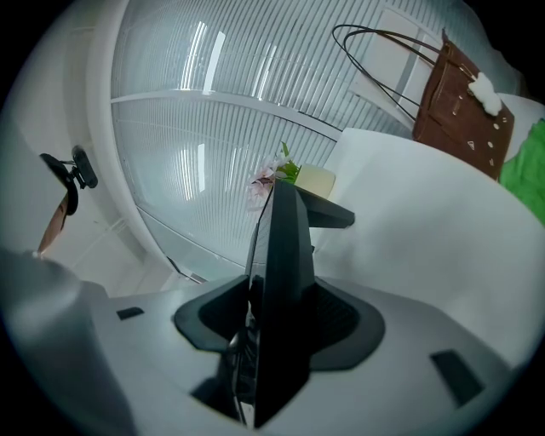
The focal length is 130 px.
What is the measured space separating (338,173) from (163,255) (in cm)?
250.3

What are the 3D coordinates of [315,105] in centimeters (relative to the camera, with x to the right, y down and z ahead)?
(11.6, -33.3, 31.8)

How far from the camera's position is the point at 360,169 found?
168 mm

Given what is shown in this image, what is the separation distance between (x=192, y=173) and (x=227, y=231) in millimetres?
393

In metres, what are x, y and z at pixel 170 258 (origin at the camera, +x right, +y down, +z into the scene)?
(-1.688, 0.711, 1.635)

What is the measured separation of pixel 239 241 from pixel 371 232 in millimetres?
792

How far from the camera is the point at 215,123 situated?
0.410 metres

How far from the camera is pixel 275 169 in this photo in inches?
9.18

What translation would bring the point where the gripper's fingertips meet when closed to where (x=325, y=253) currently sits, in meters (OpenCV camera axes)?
(0.079, 0.007, 0.075)

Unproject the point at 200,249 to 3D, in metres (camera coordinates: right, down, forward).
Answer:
(-0.680, 0.315, 1.018)

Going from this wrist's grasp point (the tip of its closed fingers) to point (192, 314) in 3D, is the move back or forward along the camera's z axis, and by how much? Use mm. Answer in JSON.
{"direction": "back", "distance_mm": 65}

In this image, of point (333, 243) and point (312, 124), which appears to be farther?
point (312, 124)

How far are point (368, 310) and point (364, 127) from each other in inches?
19.12

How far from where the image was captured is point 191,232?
90.9cm

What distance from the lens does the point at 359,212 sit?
0.452 feet

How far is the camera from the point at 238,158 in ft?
1.591

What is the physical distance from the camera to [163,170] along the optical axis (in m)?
0.606

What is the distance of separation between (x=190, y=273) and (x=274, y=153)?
286.8 cm

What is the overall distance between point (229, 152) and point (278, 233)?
504mm

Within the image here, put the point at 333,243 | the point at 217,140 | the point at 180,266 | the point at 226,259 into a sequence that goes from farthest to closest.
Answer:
the point at 180,266 > the point at 226,259 > the point at 217,140 > the point at 333,243

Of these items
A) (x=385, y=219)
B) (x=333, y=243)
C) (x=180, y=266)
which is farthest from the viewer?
(x=180, y=266)

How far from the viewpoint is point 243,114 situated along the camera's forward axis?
37.8 centimetres

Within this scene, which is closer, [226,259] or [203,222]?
[203,222]

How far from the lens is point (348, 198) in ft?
0.576

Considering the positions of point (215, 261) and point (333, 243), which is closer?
point (333, 243)

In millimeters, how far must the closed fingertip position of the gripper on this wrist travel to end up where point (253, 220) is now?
574

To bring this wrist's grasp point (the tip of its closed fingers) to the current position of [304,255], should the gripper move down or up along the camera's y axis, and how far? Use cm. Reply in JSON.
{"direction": "up", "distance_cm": 2.3}
